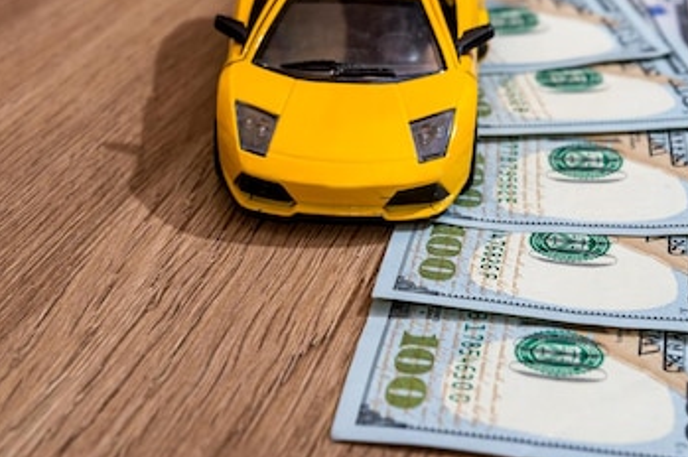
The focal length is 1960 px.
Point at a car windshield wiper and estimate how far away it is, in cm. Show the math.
Position in the image: (340, 67)
Endpoints: (280, 65), (397, 75)
Apparent span = sqrt((397 - 280)^2 + (75 - 65)^2) = 117 px
Real span: about 2.2 cm
Depth = focal length * real span / apparent span = 1960 * 2.2 / 117 = 36.9 cm
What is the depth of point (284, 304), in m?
0.36
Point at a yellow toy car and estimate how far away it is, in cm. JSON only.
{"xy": [353, 69], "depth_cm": 37.8}
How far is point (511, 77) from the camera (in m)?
0.42
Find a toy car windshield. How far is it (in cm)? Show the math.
Position in the image: (351, 40)
Endpoints: (267, 38), (436, 40)
Apparent span = sqrt((436 - 267)^2 + (40 - 38)^2) = 169 px
Real span: about 3.3 cm
Depth = focal length * real span / apparent span = 1960 * 3.3 / 169 = 38.3 cm
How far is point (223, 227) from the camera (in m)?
0.38
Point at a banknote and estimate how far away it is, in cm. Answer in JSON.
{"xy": [550, 392], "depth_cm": 34.1}
